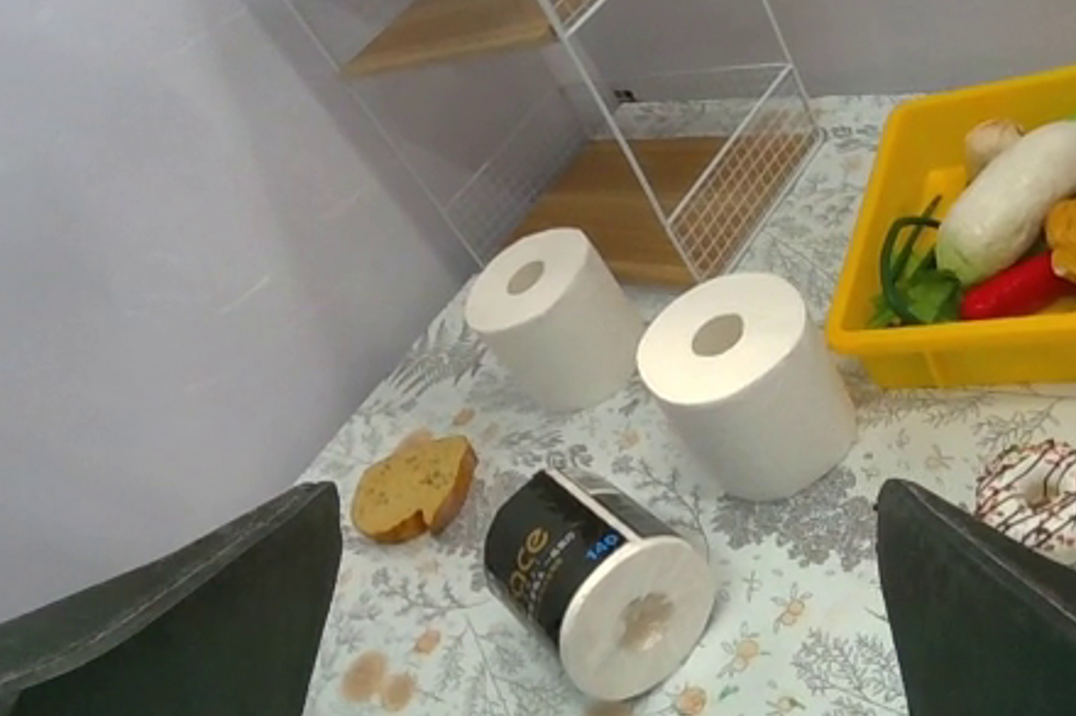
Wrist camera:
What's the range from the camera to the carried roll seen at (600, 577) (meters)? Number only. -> 0.51
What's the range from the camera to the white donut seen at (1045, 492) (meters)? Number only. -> 0.49
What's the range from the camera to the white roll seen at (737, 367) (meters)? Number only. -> 0.56
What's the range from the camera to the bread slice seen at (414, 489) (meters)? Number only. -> 0.76
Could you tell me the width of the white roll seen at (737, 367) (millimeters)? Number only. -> 101
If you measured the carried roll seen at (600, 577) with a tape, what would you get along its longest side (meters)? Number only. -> 0.14
